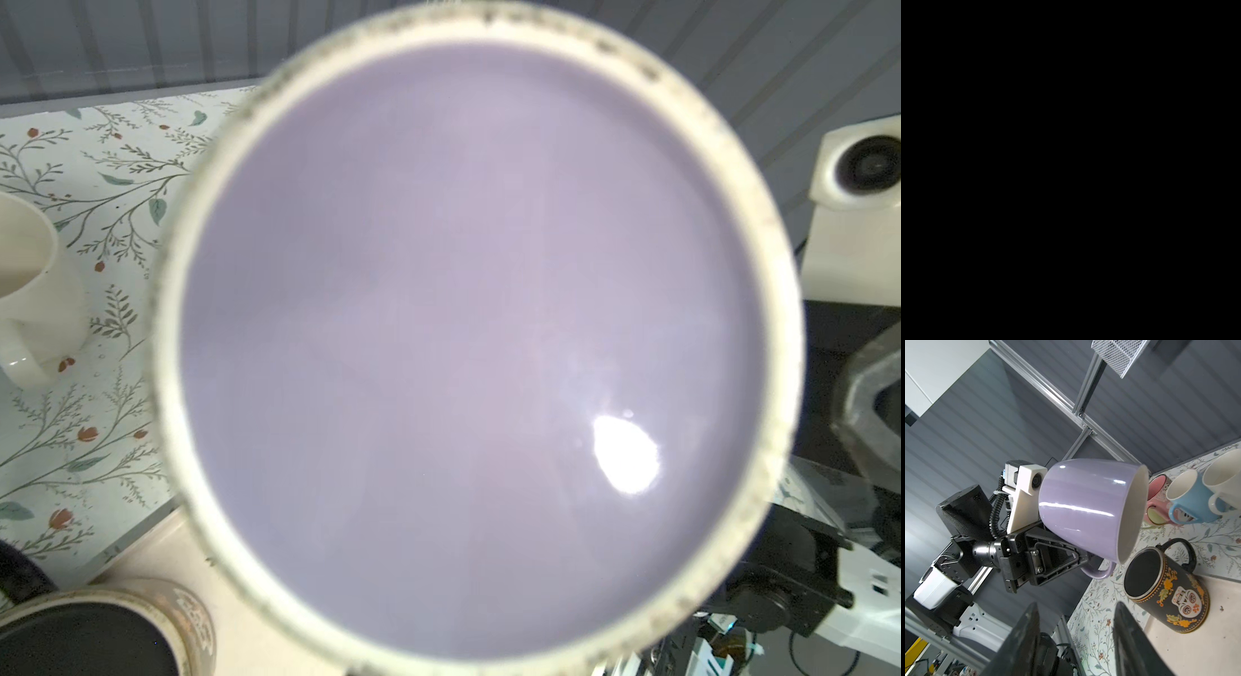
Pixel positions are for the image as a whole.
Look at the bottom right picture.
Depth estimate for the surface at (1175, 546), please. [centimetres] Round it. 49
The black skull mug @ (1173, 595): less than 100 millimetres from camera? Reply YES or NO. NO
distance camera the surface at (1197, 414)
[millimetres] 560
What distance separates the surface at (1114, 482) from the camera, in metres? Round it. 0.15
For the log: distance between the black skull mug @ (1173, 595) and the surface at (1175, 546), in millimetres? 211
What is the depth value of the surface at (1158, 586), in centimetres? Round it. 30
